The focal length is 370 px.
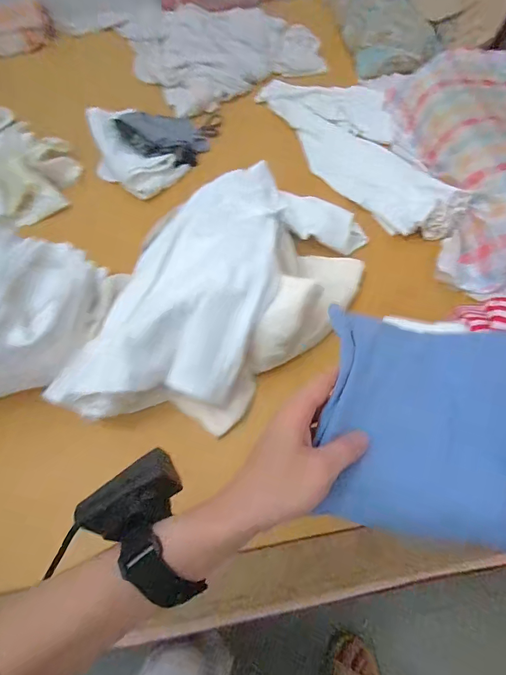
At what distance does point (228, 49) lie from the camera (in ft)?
3.45

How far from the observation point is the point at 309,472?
0.24 m

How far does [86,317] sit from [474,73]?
939 millimetres

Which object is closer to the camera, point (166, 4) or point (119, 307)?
point (119, 307)

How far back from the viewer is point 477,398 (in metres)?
0.29

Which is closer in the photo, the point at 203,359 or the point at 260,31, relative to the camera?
the point at 203,359

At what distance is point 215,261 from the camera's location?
1.873 ft

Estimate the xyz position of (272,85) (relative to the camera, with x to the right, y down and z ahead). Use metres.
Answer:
(0.052, -0.671, 0.984)

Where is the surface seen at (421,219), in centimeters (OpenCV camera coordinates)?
(30.8, -21.6, 68.1)

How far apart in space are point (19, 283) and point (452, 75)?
0.94 m

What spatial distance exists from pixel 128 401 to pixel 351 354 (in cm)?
36.0

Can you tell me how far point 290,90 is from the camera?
962 millimetres

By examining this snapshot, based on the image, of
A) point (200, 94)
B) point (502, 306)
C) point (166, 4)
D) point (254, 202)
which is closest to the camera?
point (502, 306)

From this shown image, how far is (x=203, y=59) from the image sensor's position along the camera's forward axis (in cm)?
105.8

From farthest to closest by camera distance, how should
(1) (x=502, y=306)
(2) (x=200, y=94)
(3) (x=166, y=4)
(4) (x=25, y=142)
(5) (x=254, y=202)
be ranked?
(3) (x=166, y=4), (2) (x=200, y=94), (4) (x=25, y=142), (5) (x=254, y=202), (1) (x=502, y=306)

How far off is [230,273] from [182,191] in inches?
17.77

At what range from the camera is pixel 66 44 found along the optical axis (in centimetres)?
128.4

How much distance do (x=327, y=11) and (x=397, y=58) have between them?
0.37 m

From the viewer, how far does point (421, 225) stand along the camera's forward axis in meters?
0.68

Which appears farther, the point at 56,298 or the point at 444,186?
the point at 444,186

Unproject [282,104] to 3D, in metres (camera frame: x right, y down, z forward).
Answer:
(0.074, -0.599, 0.950)

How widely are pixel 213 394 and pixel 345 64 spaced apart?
1.09 m

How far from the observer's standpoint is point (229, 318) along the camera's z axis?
530mm
